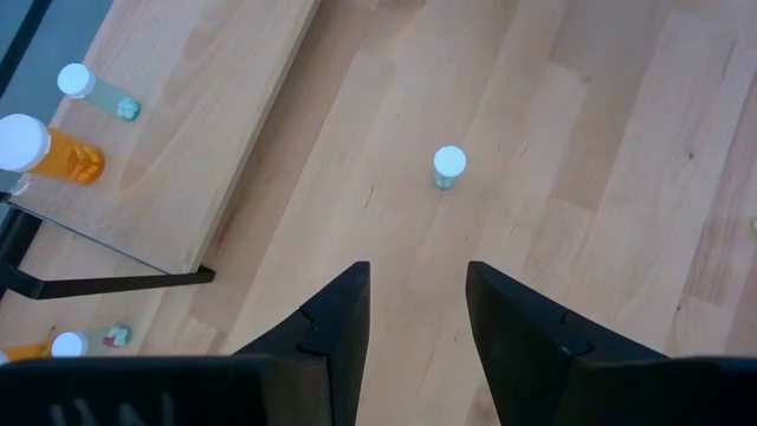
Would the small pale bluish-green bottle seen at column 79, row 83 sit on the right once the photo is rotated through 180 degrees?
yes

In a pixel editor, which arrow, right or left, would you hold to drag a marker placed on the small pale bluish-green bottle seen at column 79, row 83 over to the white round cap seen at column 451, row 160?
right

